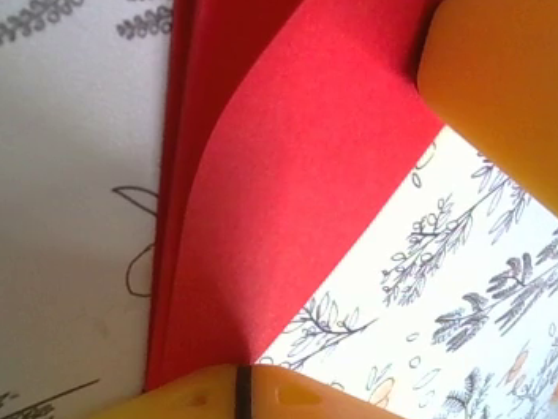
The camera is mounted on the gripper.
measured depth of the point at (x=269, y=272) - 8.8 centimeters
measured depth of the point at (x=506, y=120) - 7.6 centimeters
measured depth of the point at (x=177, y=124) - 6.4 centimeters
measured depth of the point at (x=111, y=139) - 5.9 centimeters
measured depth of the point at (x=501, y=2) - 7.4 centimeters
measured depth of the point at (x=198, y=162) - 6.8 centimeters
